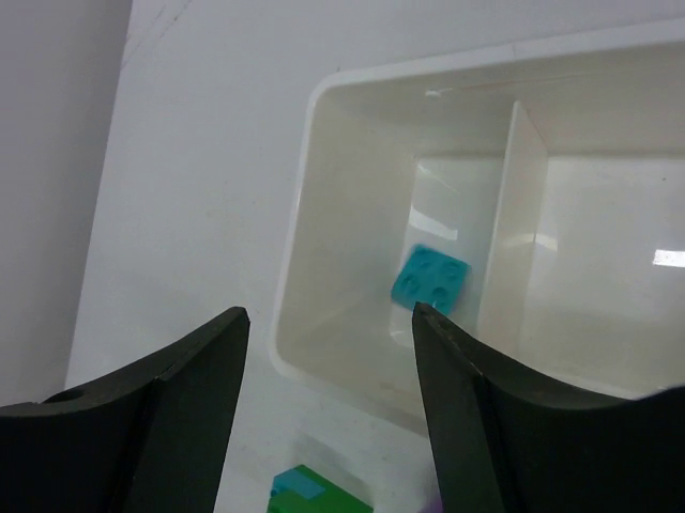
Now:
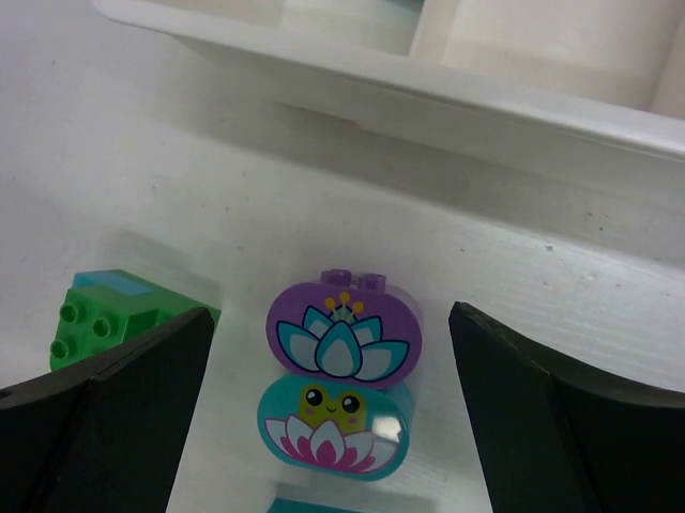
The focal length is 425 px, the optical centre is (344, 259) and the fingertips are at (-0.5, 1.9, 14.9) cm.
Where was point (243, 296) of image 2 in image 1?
[389, 499]
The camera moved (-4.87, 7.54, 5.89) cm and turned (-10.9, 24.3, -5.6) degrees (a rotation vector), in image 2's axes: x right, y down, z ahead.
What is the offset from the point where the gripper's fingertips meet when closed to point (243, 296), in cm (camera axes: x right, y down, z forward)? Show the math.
Same point in image 1: (389, 499)
Lens distortion: small
With the camera's turn undone = (389, 499) rotated by (10.9, -24.3, 5.6) degrees = (188, 405)
Shift in y = 405 - 296 = 109 px
Pixels from centre = 405 - 259 = 146 px
Depth = (focal length * move down - pixels from centre * move ahead) / shift = (425 * 7.54 - 146 * 5.89) / 109 = (3204.5 - 859.94) / 109 = 2344.56 / 109 = 21.5 cm
Right of the camera = (x - centre x) * depth / focal length = (243 - 344) * 21.5 / 425 = -5.1 cm
Down from the camera = (y - centre y) * depth / focal length = (296 - 259) * 21.5 / 425 = 1.9 cm
Offset = (right, down, depth) - fingertips = (-5.1, 1.9, 21.5) - (-0.5, 1.9, 14.9) = (-4.6, 0.0, 6.6) cm
Would closing now pinch that exact spot? no
